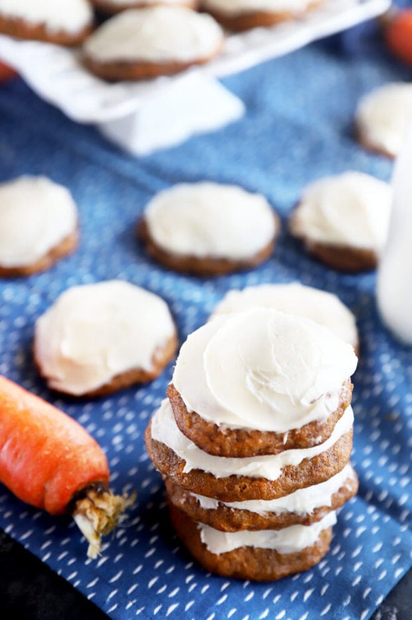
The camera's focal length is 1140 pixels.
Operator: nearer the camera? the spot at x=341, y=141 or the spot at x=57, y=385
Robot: Looks like the spot at x=57, y=385.
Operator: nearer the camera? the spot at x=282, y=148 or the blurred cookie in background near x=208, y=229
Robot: Looks like the blurred cookie in background near x=208, y=229.
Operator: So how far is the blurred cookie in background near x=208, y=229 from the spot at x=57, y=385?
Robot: Close to 11.0 cm.
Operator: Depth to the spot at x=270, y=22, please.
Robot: Approximately 57.8 cm.
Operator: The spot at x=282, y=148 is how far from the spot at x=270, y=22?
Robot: It's about 7.4 cm.
